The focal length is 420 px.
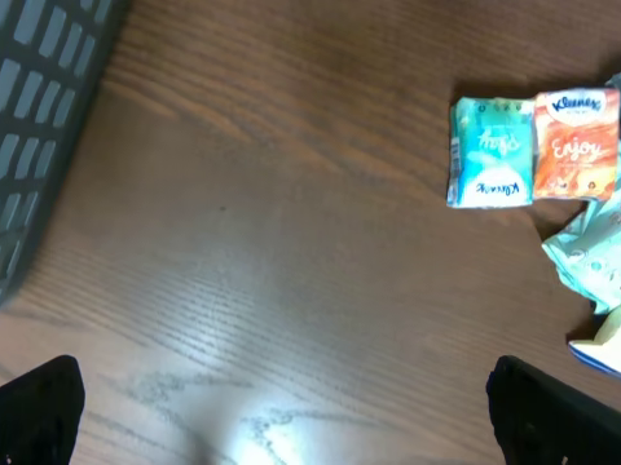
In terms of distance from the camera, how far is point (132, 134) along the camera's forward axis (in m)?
0.315

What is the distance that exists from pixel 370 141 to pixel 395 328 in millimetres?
147

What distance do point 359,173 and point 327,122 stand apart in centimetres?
4.6

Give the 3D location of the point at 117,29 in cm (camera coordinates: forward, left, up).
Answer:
(30.3, 14.5, 15.3)

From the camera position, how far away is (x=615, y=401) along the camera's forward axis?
1.135 ft

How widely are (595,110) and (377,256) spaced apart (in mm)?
175

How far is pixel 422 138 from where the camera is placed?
0.322m

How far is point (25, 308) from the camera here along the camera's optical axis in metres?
0.324

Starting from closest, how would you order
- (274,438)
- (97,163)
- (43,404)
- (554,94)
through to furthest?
(43,404) → (554,94) → (97,163) → (274,438)

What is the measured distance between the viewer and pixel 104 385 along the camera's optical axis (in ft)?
1.089

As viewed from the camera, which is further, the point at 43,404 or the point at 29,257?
the point at 29,257

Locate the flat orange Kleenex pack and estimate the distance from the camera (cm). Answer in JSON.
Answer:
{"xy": [575, 146], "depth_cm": 29.1}

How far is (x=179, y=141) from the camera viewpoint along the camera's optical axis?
31.7 centimetres

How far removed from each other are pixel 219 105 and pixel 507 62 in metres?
0.217

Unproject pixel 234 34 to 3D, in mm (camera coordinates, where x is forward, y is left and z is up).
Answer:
(311, 57, 149)

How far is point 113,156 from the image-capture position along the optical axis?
31.7 centimetres

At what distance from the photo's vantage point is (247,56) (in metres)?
0.313

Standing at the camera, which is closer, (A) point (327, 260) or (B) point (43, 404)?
(B) point (43, 404)
